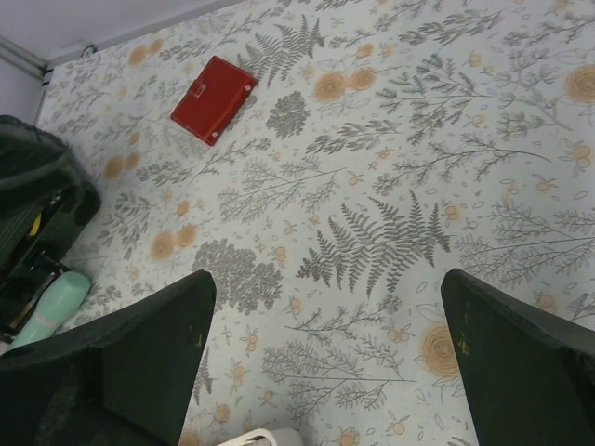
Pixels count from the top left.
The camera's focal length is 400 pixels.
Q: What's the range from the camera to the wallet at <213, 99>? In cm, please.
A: 52.9 centimetres, roughly.
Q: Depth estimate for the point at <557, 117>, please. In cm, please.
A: 33.8 centimetres from the camera.
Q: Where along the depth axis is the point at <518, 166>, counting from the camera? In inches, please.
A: 13.5 inches.
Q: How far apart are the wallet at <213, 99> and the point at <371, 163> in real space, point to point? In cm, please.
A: Straight line: 23.7 centimetres.
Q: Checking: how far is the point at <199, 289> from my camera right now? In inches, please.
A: The depth is 5.3 inches.
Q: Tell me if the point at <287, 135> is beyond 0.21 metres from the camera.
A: Yes.
